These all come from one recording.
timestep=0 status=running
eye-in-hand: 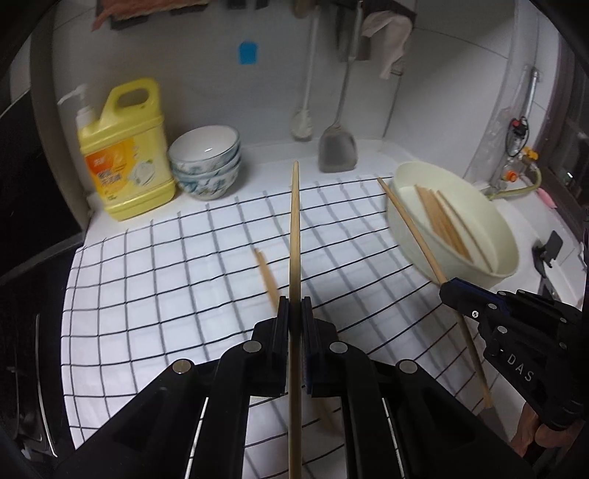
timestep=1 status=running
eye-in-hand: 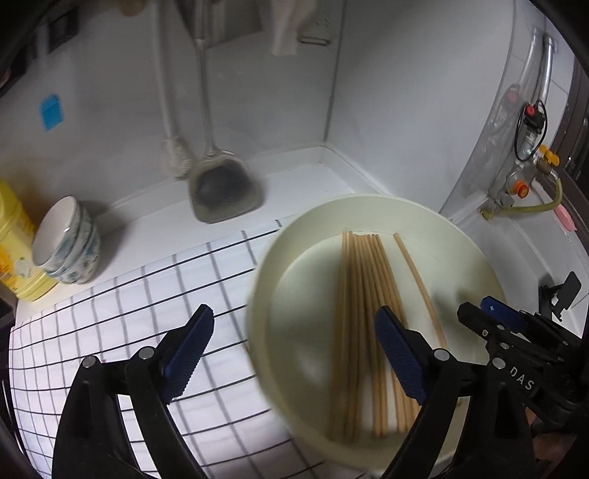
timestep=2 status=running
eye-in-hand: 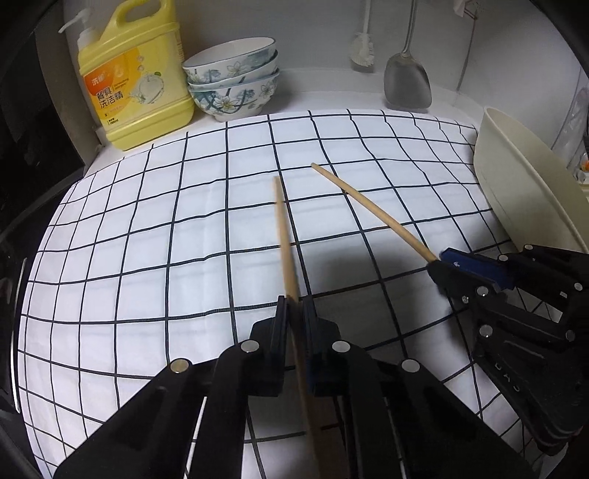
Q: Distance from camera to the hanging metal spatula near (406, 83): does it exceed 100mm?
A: yes
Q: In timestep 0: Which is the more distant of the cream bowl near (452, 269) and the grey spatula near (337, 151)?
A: the grey spatula
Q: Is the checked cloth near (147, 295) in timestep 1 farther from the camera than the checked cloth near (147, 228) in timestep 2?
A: yes
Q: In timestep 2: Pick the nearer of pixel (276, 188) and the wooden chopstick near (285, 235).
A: the wooden chopstick near (285, 235)
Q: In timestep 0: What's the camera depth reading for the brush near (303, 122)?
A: around 415mm
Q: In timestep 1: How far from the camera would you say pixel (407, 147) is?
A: around 261mm
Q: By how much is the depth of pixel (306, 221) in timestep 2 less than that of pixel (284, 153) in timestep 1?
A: 223mm
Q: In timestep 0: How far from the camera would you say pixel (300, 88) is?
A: around 369mm
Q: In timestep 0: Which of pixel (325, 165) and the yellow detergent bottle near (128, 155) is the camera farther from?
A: pixel (325, 165)
